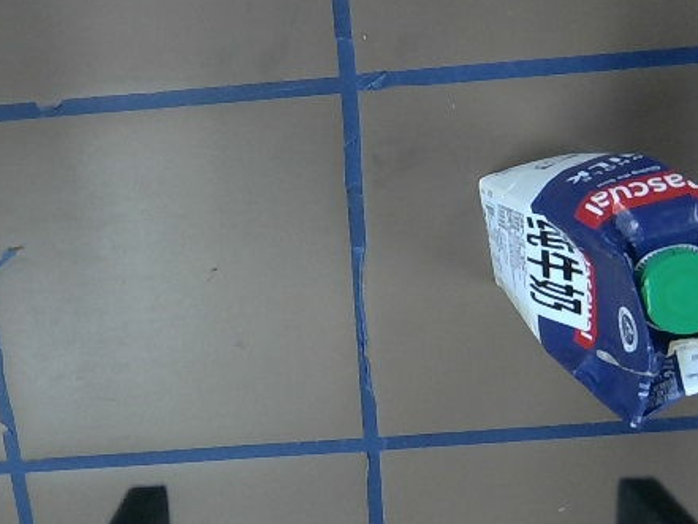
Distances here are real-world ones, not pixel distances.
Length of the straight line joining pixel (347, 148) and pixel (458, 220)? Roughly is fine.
Around 82 mm.
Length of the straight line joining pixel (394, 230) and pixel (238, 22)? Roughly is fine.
Around 155 mm.
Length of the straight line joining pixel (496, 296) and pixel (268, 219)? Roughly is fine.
Around 152 mm.
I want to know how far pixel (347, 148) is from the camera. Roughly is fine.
Around 443 mm.
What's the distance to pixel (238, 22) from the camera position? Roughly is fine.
Around 423 mm.
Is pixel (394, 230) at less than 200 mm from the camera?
No.
